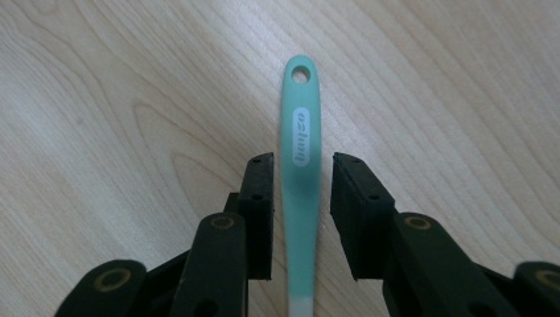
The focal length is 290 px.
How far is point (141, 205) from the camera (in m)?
0.131
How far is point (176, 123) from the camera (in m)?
0.129
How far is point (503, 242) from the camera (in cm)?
13.1
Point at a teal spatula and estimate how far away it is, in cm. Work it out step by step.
Position in the image: (301, 172)
Endpoints: (281, 186), (320, 186)
Apparent size = 320 - 281 = 39 px
True size: about 1.4 cm
Distance from the camera = focal length * true size / apparent size = 290 * 1.4 / 39 = 10.4 cm
